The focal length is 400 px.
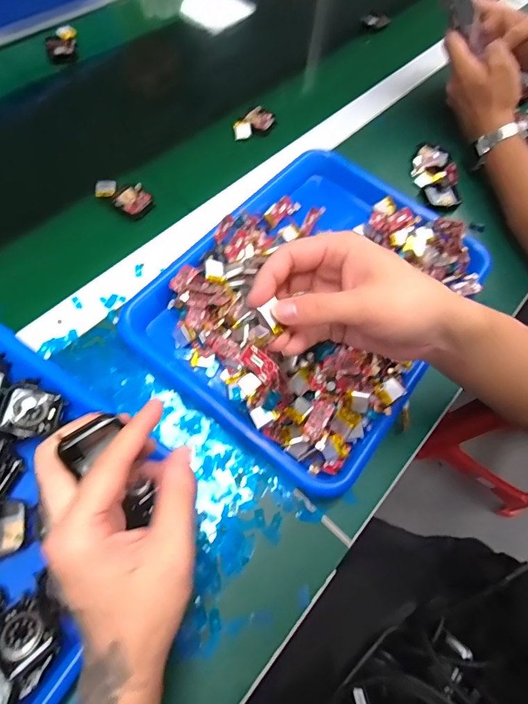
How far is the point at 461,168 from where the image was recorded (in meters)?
0.525

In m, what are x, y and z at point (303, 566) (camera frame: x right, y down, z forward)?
(0.031, 0.170, 0.318)

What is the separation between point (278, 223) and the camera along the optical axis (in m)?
0.448

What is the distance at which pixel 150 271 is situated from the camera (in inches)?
16.17

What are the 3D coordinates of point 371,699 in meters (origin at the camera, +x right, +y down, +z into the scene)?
(0.095, 0.307, 0.355)

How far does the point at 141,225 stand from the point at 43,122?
541mm

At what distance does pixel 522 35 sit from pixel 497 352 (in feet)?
1.659

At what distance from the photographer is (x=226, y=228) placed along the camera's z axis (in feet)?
1.329

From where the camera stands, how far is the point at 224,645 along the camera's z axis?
11.38 inches

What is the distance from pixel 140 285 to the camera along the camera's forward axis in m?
0.404

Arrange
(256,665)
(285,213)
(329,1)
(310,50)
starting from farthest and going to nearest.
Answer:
1. (310,50)
2. (329,1)
3. (285,213)
4. (256,665)

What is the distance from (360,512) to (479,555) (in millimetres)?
290

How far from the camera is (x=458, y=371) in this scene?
0.293 metres

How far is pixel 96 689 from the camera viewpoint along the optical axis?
0.199 metres

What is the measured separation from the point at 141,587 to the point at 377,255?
0.744 feet

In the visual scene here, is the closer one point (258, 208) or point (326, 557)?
point (326, 557)

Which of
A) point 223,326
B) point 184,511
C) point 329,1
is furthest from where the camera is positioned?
point 329,1

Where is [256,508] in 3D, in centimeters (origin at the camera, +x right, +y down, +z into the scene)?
(-0.6, 12.9, 33.0)

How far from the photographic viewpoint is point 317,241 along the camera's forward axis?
0.843ft

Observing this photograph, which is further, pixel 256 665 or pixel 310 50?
pixel 310 50

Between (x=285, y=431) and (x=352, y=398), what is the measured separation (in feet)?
0.205

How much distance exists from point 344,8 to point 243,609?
1267mm
